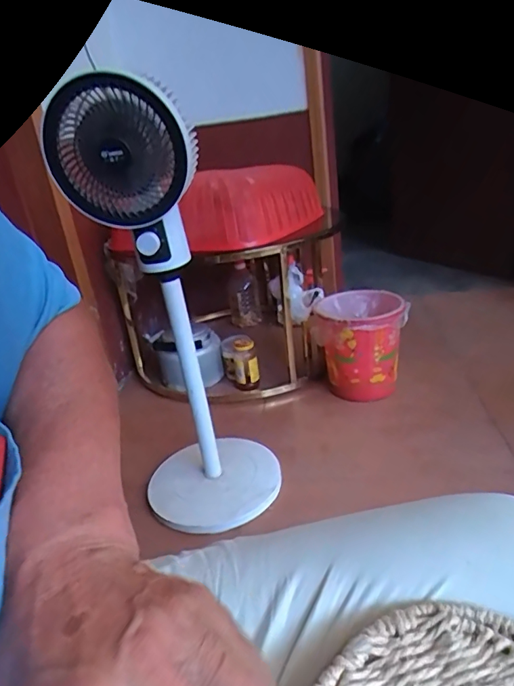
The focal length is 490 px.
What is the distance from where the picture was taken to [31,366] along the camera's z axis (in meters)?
0.342

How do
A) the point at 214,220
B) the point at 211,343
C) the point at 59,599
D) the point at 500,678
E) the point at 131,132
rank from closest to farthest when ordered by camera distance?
the point at 59,599, the point at 500,678, the point at 131,132, the point at 214,220, the point at 211,343

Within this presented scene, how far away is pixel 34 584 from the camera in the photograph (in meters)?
0.216

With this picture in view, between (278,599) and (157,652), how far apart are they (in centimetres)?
14.9

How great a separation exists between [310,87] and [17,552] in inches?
64.42

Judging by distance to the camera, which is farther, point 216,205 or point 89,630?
point 216,205

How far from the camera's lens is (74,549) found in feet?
0.770

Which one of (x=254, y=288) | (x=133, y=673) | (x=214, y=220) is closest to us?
(x=133, y=673)

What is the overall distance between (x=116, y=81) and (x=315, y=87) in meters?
1.038

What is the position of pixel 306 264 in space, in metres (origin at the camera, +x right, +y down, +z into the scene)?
(0.144, -0.227, 1.414)

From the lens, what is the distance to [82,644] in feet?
0.593

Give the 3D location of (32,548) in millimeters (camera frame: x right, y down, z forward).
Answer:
(-108, 98, 233)

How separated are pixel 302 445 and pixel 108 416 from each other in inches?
39.09

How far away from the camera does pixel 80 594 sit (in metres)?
0.208

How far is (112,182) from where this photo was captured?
2.477 ft

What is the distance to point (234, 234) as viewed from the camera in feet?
4.022

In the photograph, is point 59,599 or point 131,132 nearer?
point 59,599

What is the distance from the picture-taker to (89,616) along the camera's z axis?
194 mm

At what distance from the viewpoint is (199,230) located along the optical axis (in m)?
1.225

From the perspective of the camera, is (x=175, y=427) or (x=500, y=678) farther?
(x=175, y=427)

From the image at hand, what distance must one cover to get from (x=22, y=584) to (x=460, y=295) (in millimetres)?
1936

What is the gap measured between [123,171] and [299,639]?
0.675 meters

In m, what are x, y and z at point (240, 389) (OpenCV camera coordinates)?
(-0.050, 0.143, 1.499)
